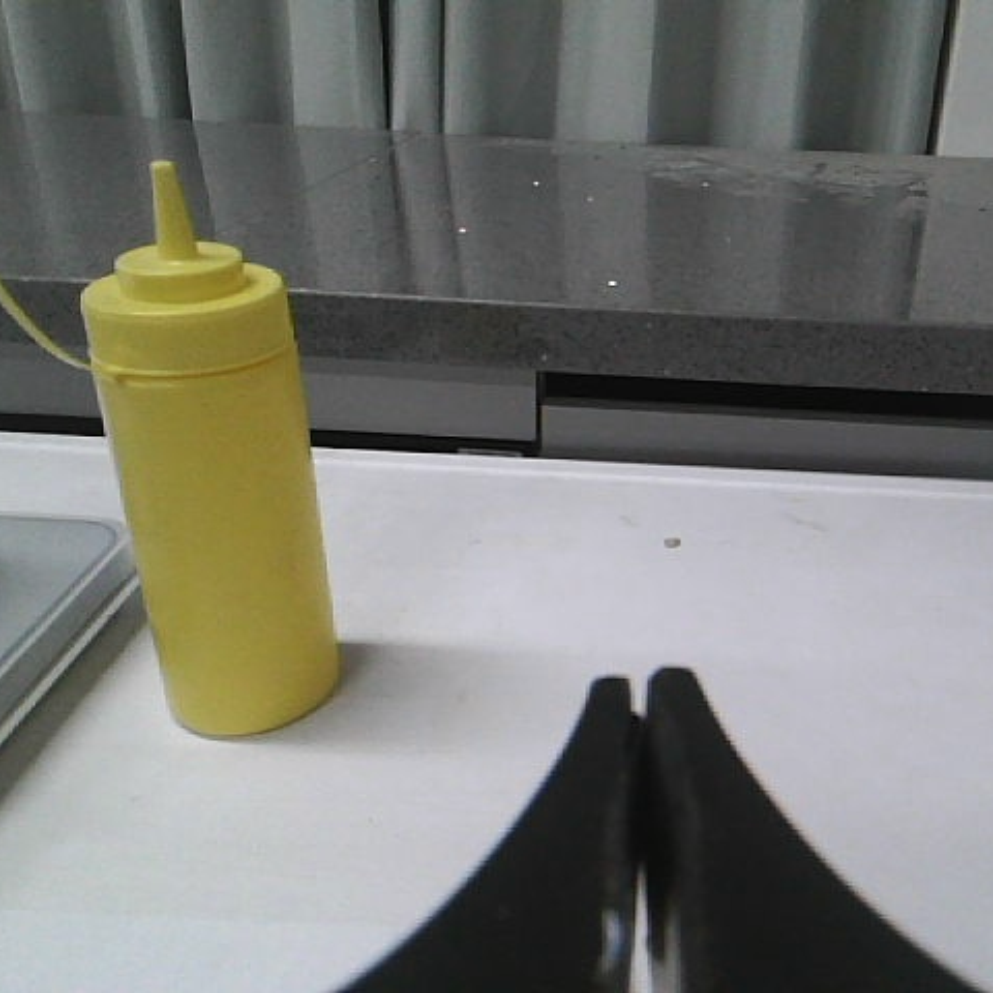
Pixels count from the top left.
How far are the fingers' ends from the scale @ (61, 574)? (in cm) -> 37.0 centimeters
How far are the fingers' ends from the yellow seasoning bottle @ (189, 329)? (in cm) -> 24.6 centimeters
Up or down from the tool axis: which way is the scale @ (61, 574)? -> down
